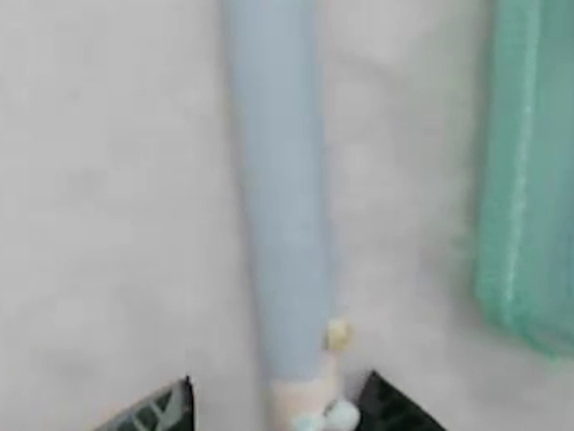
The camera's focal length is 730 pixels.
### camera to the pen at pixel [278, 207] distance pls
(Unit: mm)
117 millimetres

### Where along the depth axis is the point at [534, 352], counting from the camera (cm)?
12.7 centimetres

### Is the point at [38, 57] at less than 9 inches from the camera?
Yes

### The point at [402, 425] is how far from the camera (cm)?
11.8 centimetres

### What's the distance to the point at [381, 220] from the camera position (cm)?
12.3 centimetres

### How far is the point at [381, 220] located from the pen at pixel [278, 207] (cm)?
1.8 centimetres

